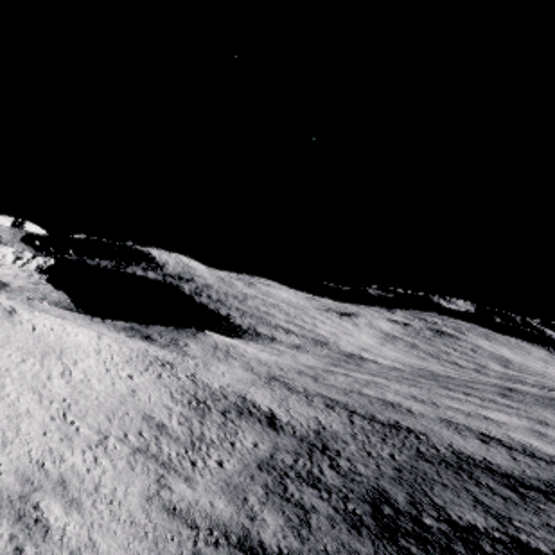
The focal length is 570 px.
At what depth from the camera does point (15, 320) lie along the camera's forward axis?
2670 inches

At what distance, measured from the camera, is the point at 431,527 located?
54646 mm

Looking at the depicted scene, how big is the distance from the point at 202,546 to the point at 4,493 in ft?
49.2

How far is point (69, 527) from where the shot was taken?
3976cm

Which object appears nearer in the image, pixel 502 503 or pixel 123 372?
pixel 502 503

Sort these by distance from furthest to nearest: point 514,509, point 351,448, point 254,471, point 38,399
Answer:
point 351,448 > point 514,509 > point 254,471 > point 38,399

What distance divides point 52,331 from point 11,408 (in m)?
22.3

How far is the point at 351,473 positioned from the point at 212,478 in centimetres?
1717

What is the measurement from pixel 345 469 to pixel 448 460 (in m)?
17.2

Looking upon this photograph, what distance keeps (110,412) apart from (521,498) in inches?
1830

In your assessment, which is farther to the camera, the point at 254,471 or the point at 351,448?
the point at 351,448

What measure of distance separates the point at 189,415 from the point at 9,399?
70.6ft

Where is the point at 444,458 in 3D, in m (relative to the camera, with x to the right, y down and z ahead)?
(21.29, 23.47, 74.14)

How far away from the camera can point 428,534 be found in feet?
174

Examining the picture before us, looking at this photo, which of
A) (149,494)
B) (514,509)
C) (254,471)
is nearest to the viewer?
(149,494)

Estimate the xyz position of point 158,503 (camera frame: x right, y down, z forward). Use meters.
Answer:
(-9.81, 18.80, 46.89)

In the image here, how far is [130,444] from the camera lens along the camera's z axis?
179ft

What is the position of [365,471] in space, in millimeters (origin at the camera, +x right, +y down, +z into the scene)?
(9812, 22010, 64757)

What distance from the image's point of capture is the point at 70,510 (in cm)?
4140

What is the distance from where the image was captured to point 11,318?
67731mm

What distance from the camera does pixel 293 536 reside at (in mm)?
48396

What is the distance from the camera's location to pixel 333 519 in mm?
52366

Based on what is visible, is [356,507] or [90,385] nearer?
[356,507]
